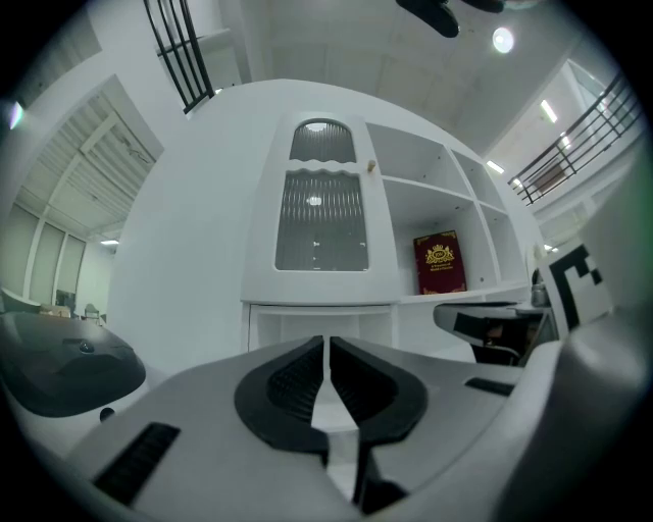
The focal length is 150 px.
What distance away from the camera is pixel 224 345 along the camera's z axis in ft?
1.43

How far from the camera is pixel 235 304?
47.6cm

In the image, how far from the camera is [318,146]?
1.251 feet

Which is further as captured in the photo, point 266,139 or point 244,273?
point 266,139

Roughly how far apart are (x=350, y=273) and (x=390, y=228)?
135mm

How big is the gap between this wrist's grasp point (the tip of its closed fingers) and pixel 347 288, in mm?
163

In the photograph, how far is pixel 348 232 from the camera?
1.011 ft

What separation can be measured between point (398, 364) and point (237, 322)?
544mm

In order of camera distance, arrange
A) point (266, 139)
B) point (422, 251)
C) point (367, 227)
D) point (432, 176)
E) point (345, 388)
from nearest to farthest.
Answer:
point (345, 388) < point (367, 227) < point (422, 251) < point (432, 176) < point (266, 139)

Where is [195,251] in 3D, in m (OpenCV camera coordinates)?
(-0.530, -0.037, 0.518)

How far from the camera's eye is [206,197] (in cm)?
59.1

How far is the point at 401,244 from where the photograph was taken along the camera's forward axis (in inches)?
23.58

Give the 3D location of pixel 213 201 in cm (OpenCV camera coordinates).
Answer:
(-50.8, -26.9, 58.5)

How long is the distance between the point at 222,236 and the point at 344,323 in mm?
563

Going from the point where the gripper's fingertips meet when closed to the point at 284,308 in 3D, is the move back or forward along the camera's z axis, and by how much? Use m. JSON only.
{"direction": "forward", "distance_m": 0.160}

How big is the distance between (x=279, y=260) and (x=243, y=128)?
1096 millimetres

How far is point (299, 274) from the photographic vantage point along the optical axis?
271mm

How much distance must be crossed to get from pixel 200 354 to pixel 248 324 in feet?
1.35

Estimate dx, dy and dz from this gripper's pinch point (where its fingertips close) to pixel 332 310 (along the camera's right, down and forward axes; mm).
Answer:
(4, 39, 166)

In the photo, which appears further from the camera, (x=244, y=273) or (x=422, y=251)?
(x=422, y=251)

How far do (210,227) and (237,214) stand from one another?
0.13m

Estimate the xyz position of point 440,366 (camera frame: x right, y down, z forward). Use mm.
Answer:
(54, 50, 54)

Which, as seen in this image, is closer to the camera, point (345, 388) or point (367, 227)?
point (345, 388)

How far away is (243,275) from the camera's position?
262 millimetres

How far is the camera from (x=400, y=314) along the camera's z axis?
519 millimetres

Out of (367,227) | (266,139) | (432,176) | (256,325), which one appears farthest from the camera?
(266,139)

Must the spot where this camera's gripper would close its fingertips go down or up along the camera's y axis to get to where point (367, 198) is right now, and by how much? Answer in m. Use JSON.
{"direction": "up", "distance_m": 0.195}
